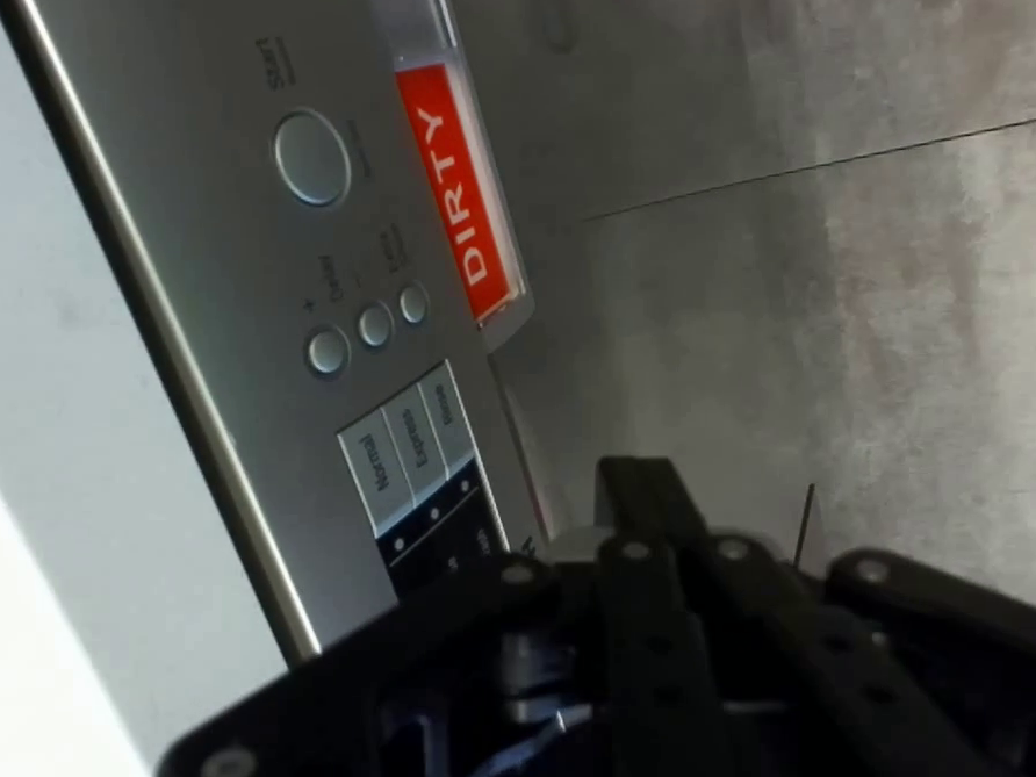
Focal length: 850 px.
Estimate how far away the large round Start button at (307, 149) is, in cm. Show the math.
Actual span ≈ 2.2 cm
Edges: (290, 114), (335, 203)
Span in pixels = sqrt((335 - 290)^2 + (203 - 114)^2) = 100 px
Distance from the camera = focal length * actual span / span in pixels = 850 * 2.2 / 100 = 18.7 cm
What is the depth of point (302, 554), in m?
0.191
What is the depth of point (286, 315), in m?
0.188
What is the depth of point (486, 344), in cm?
26.5
